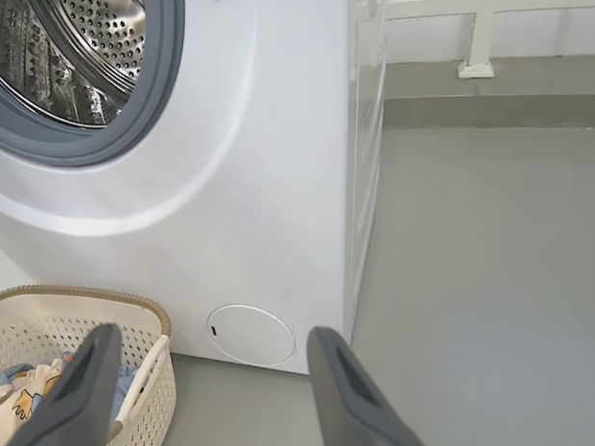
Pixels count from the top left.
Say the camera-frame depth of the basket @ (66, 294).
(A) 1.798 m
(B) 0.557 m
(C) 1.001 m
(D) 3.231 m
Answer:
B
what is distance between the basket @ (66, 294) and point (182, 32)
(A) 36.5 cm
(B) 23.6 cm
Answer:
A
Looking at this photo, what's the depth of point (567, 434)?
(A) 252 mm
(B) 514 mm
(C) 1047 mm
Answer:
B
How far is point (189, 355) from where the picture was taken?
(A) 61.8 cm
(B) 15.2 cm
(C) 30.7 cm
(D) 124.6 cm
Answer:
A
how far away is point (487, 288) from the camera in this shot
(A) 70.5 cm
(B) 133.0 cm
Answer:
A
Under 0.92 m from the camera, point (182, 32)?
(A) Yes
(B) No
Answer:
A
